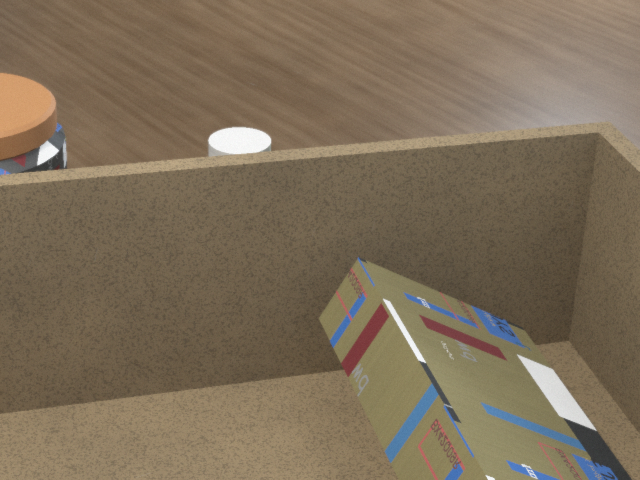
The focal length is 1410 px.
### So how far is the spot at (470, 150) from the spot at (486, 231)? Measure in centimetres.
It's about 4.6cm.

### How far does the camera sit from the spot at (582, 385)? Measure in centimetres.
Its depth is about 68.4cm.

### Distance from camera to the spot at (486, 231): does it exceed 53cm? Yes or no?
yes

### how much further back is the spot at (155, 26) compared to the spot at (277, 267)
Measure in centimetres.
Looks like 44.4cm.

### What is the distance between the camera and the spot at (210, 329)? Measure in centimetres.
It's 65.7cm away.

### Estimate the depth separation of the spot at (199, 5) relative to the spot at (470, 150). Measure in centimetres.
Close to 49.1cm.

